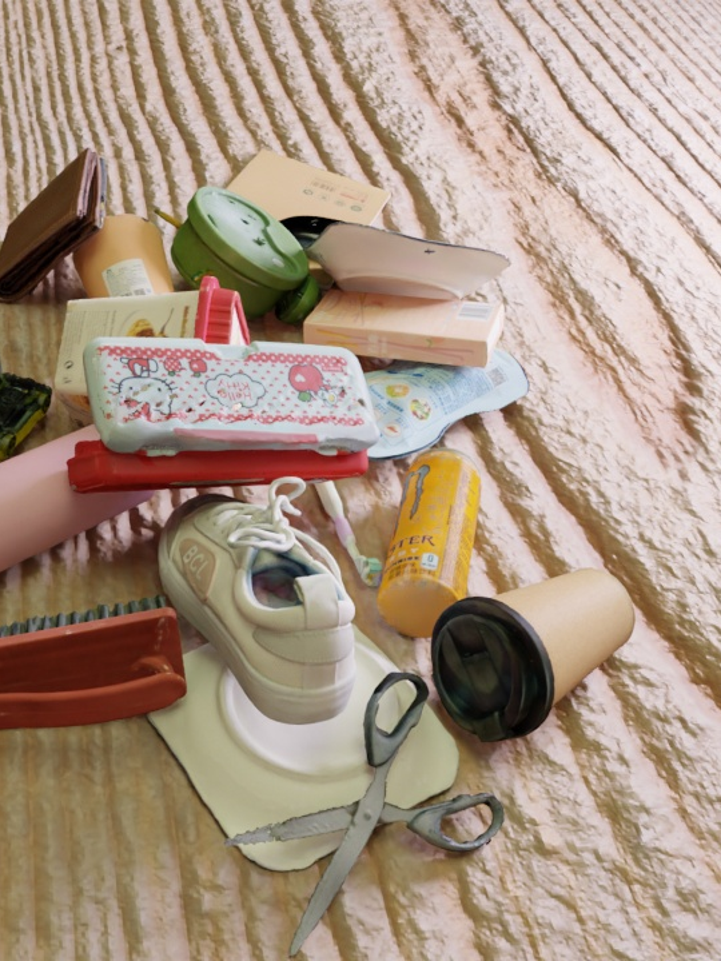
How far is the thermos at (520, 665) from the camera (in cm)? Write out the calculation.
Edge pixels: (432, 678), (633, 628)
True size across the view ≈ 13.5 cm
Apparent size = √((633 - 432)² + (678 - 628)²) = 207 px
Focal length ≈ 1230 px
Depth = focal length · true size / apparent size = 1230 · 13.5 / 207 = 80.2 cm
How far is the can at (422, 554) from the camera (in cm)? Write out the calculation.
Edge pixels: (457, 450), (411, 637)
True size across the view ≈ 13.6 cm
Apparent size = √((457 - 411)² + (637 - 450)²) = 193 px
Depth = focal length · true size / apparent size = 1230 · 13.6 / 193 = 86.7 cm
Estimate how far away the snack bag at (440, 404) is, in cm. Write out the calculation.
Edge pixels: (373, 405), (529, 387)
True size across the view ≈ 12.9 cm
Apparent size = √((529 - 373)² + (405 - 387)²) = 157 px
Depth = focal length · true size / apparent size = 1230 · 12.9 / 157 = 101.1 cm
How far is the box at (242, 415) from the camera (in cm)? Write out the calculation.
Edge pixels: (78, 442), (374, 442)
True size across the view ≈ 19.6 cm
Apparent size = 374 - 78 = 296 px
Depth = focal length · true size / apparent size = 1230 · 19.6 / 296 = 81.4 cm
